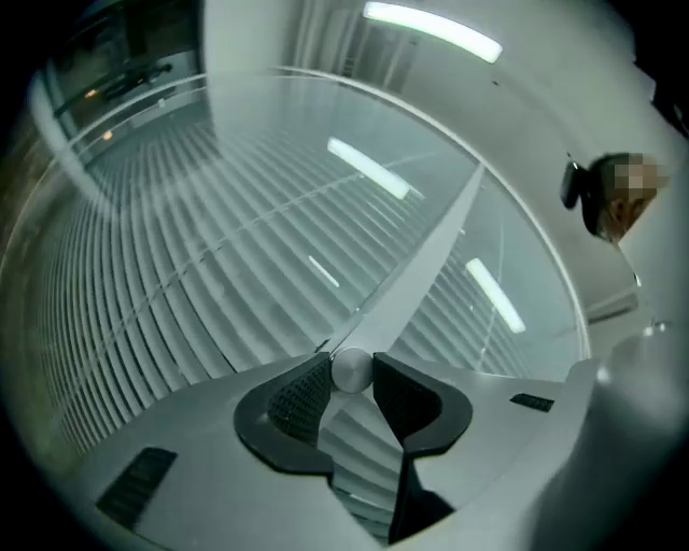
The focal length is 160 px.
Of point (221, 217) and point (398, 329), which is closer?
point (398, 329)

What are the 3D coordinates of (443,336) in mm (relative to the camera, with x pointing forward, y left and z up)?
(205, -137, -90)

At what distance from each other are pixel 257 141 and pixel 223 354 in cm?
39.5

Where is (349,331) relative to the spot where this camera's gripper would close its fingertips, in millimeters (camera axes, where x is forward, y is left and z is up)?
(23, 6, 4)

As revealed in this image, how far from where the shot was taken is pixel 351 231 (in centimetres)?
22.5

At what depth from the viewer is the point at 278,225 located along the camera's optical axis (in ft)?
0.654

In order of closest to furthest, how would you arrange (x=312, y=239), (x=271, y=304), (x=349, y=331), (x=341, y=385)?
(x=341, y=385) < (x=349, y=331) < (x=271, y=304) < (x=312, y=239)

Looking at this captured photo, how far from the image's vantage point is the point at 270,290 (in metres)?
0.164

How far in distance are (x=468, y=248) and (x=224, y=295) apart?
444mm

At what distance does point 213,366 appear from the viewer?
120 mm

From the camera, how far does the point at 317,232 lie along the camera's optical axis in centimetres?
20.9

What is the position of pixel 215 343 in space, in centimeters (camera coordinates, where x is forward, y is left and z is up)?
(12.8, 12.9, -6.9)

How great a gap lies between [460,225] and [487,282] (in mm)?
144

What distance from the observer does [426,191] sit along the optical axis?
340 mm

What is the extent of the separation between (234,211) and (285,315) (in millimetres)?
165

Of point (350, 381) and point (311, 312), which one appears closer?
point (350, 381)

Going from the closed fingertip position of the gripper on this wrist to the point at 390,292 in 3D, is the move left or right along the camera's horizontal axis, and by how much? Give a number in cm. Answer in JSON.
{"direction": "right", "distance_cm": 3.6}

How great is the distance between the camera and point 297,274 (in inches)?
7.04

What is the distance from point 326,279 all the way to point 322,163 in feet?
0.808

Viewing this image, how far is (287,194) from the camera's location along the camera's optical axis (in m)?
0.227

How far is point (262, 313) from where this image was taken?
152 mm

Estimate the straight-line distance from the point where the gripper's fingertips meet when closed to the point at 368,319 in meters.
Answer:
0.039

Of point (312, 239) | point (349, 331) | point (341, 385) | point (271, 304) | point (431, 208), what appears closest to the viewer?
point (341, 385)

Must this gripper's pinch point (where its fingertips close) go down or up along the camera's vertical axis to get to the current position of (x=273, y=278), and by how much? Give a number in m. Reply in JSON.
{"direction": "up", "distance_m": 0.049}

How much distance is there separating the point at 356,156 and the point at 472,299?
38.2cm

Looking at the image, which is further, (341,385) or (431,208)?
(431,208)

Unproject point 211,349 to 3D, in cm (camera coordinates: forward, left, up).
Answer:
(12.5, 13.4, -7.5)
